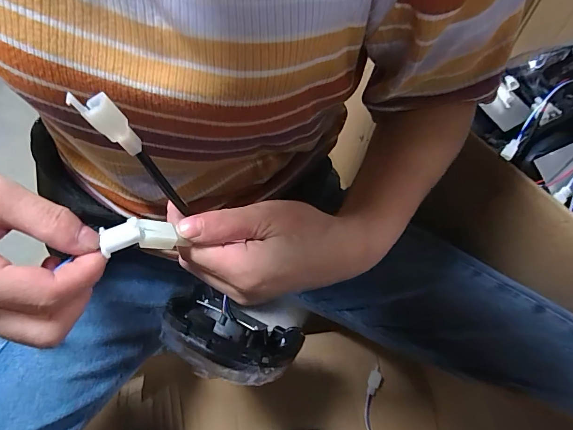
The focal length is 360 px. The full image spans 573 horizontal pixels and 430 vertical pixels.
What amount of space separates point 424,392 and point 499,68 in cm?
41.1

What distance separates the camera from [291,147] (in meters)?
0.27

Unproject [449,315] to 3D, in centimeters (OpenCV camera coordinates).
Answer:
(14.5, 9.1, 36.2)

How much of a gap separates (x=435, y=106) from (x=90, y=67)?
0.755 ft

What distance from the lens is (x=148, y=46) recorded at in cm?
17.8

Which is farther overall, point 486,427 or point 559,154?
point 559,154

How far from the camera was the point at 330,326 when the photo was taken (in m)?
0.54

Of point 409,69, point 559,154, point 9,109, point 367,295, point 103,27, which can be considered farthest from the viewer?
point 9,109

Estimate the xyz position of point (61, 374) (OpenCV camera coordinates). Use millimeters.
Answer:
(-206, 144, 311)

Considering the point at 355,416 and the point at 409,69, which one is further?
the point at 355,416

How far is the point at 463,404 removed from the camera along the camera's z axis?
44.6 centimetres

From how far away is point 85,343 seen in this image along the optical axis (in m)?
0.33

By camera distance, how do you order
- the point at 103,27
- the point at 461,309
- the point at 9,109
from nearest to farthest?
the point at 103,27, the point at 461,309, the point at 9,109

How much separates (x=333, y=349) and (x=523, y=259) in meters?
0.26

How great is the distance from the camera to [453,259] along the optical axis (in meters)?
0.38

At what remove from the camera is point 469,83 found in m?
0.28

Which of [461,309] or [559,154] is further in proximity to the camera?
[559,154]

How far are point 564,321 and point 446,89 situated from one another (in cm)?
22.2

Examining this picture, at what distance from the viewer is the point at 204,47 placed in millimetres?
177

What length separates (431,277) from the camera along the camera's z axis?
38.2cm

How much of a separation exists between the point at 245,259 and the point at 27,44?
0.16 metres

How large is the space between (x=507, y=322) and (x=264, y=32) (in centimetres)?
31.3

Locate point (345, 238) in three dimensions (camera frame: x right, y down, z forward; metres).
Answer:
(0.031, 0.013, 0.216)
